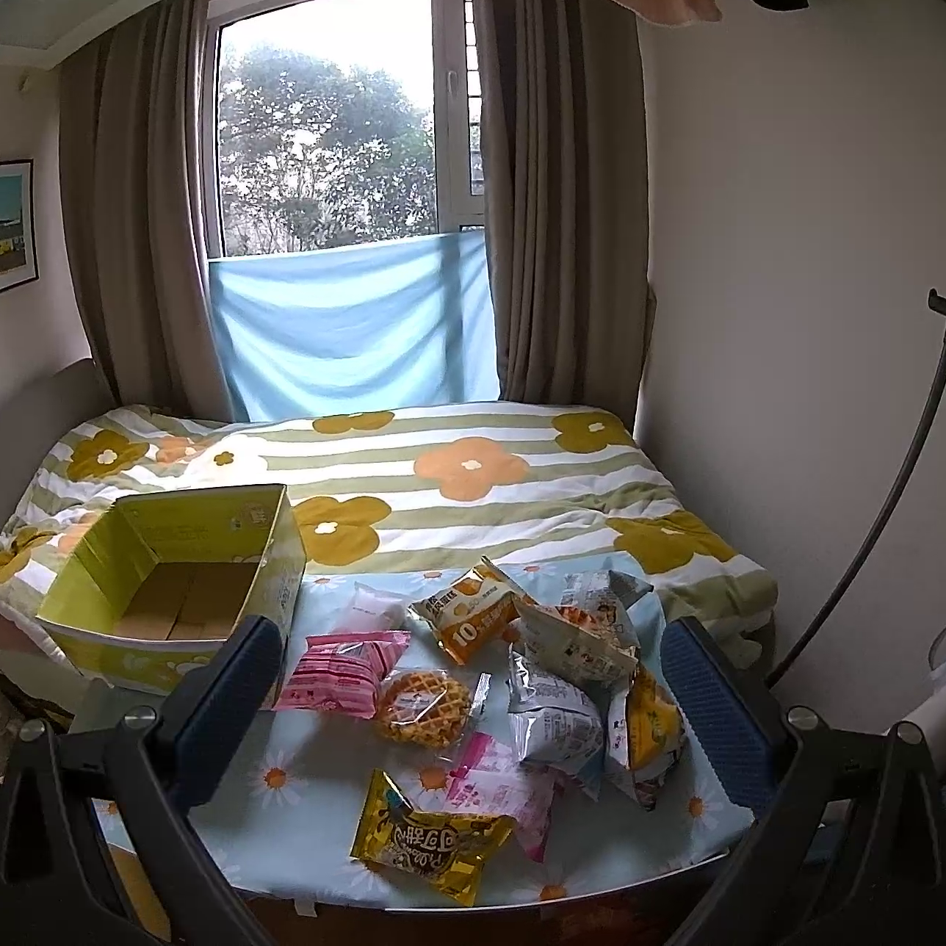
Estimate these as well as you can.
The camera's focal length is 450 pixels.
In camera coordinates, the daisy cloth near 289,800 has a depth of 32 cm.
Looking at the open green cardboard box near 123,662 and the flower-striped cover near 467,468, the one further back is the flower-striped cover.
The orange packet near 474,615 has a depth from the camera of 46 cm.
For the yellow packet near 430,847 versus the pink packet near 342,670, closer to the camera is the yellow packet.
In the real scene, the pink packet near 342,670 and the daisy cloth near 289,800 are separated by 14 cm, point to point.
